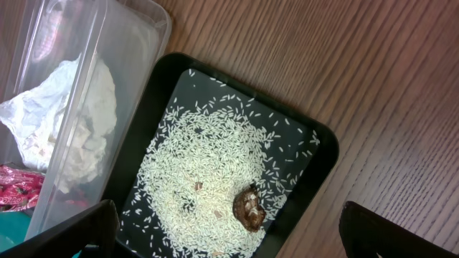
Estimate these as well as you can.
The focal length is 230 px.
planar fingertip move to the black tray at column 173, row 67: 0.057 m left, 0.029 m up.
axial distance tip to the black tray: 0.173 m.
